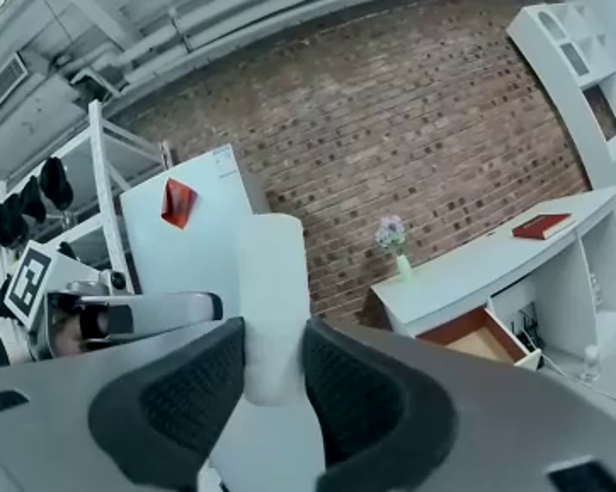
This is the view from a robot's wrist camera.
<question>Camera-to-spot at pixel [210, 155] range, in inches? Round it. Say it as you would aloud.</question>
<answer>Thirty-five inches</answer>
<question>What distance separates the cylinder near [273, 302] from the spot at pixel [448, 312], in inches? Round it. Say it as you would aloud.</question>
<answer>Thirty-nine inches</answer>
<question>Pick the nearer of the cylinder near [273, 302] and the spot at pixel [320, 247].</question>
<answer>The cylinder near [273, 302]</answer>
<question>How much farther into the scene does the spot at pixel [278, 157] lie than the spot at pixel [63, 208], in inches? Round it. Say it as you would aloud.</question>
<answer>Twenty-five inches</answer>
